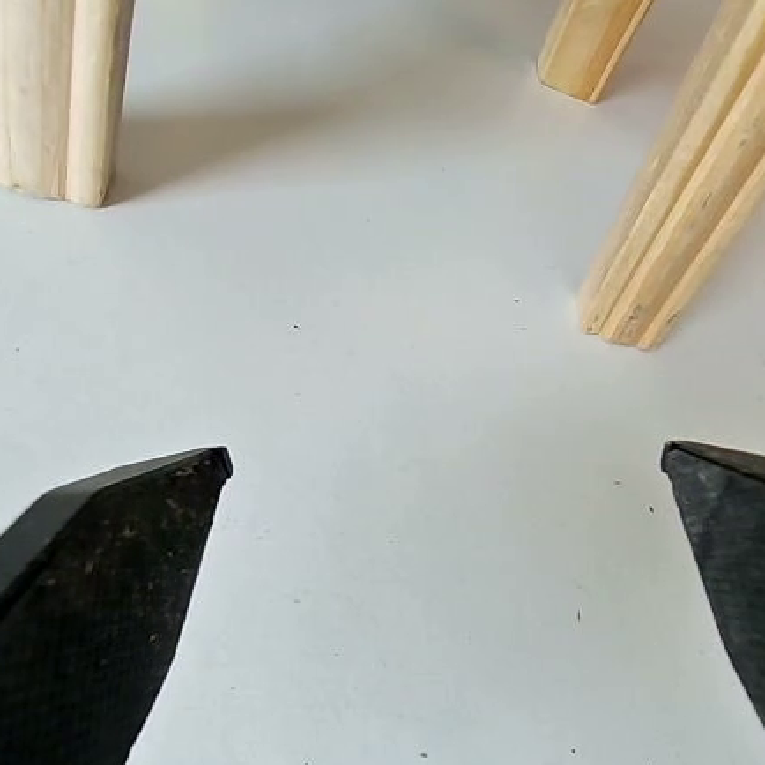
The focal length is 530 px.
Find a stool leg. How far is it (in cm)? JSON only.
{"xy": [609, 2], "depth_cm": 26.4}
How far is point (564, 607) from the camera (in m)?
0.154
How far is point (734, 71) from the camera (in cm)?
15.1
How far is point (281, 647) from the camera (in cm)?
12.4
